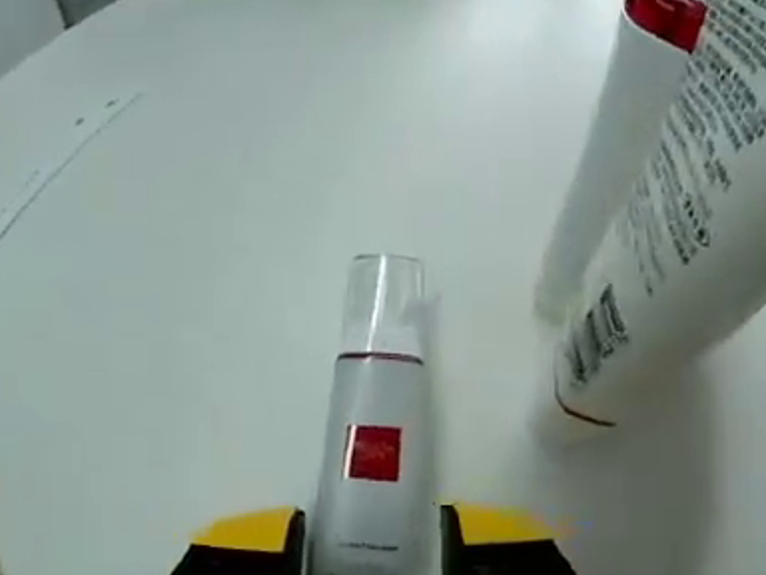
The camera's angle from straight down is 36°.
